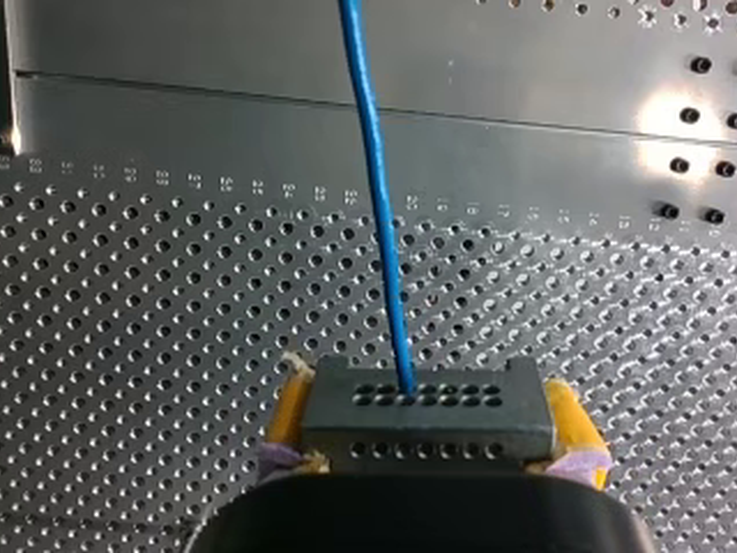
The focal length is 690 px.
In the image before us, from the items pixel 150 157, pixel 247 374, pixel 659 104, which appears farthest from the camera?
pixel 247 374

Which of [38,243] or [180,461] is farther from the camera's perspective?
[180,461]

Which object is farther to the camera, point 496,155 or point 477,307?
point 477,307

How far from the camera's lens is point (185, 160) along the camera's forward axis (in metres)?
0.451

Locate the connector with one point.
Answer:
(424, 422)

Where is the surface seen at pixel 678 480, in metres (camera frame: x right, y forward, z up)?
(0.229, 0.497, -0.151)

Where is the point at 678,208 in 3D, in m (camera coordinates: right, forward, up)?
(0.200, 0.437, 0.044)

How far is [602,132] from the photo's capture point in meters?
0.429

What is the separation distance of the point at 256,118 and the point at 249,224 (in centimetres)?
6.8

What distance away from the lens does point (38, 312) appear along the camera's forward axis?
1.596 ft

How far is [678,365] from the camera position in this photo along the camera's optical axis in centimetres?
47.1

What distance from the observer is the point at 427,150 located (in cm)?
43.9

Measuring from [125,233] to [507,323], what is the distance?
0.854 feet

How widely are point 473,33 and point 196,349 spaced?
27.6 cm

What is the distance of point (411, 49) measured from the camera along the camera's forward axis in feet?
1.389

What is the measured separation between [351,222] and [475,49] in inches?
5.19

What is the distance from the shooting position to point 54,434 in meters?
0.512

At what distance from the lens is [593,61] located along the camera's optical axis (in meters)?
0.418
